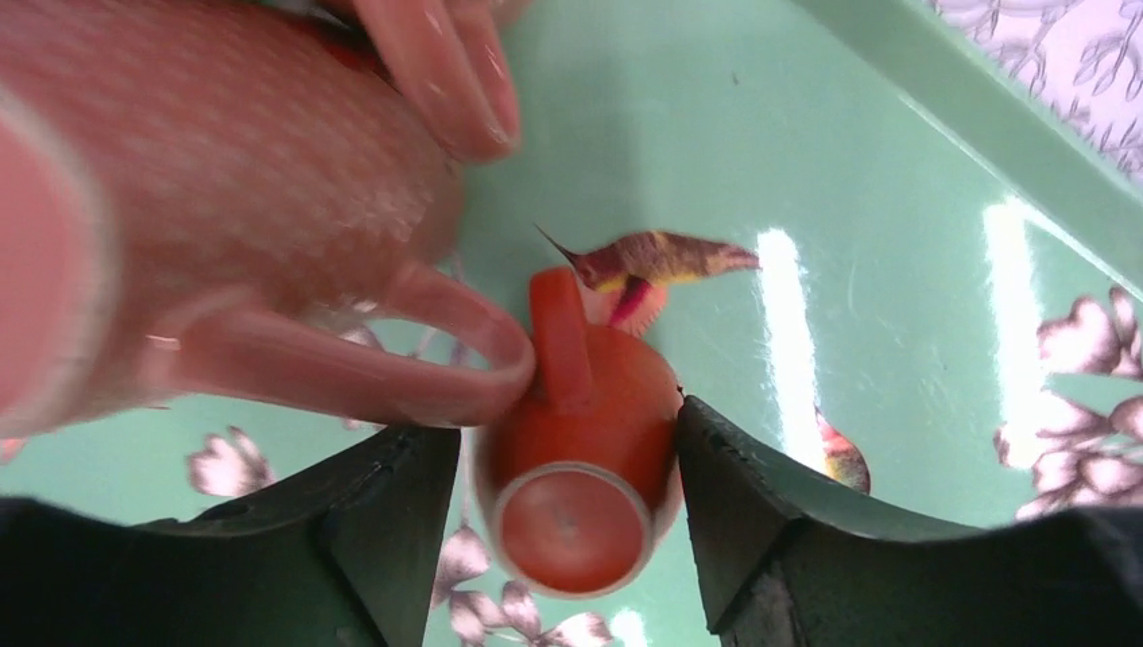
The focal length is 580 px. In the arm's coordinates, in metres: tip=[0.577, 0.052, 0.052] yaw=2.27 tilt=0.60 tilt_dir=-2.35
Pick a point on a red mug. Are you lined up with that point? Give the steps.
Red mug: pixel (577, 484)
Spot straight below the gripper: (565, 402)
Offset right in the picture ≈ 0.005 m
Offset up in the picture ≈ -0.005 m
Picture right, in the arm's axes = (cos(yaw), sin(yaw)) = (cos(2.27), sin(2.27)) = (-0.644, 0.765)
Picture up, in the arm's axes = (-sin(yaw), cos(yaw)) = (-0.765, -0.644)
Move = offset right × picture right + offset up × picture up = 0.005 × (-0.644, 0.765) + (-0.005) × (-0.765, -0.644) = (0.001, 0.007) m
New position = tip + move = (0.577, 0.052) + (0.001, 0.007) = (0.578, 0.059) m
Distance to move = √(0.001² + 0.007²) = 0.007 m
Lined up (within 0.02 m)? 0.007 < 0.02, so yes
